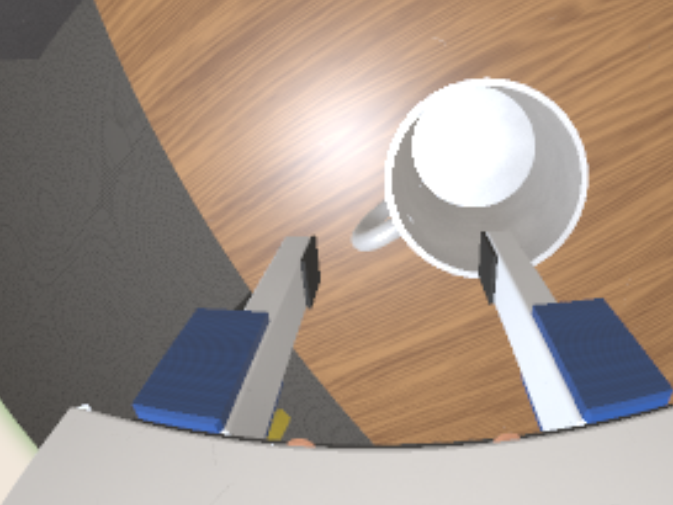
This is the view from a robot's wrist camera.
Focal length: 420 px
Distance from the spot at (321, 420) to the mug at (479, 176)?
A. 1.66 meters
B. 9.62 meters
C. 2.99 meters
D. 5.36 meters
A.
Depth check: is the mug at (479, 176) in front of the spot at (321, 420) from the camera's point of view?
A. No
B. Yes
B.
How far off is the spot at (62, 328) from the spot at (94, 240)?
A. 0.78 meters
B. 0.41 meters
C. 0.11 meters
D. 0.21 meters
A.
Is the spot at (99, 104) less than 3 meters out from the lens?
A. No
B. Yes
B.
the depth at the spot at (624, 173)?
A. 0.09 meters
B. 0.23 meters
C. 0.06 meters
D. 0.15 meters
B.
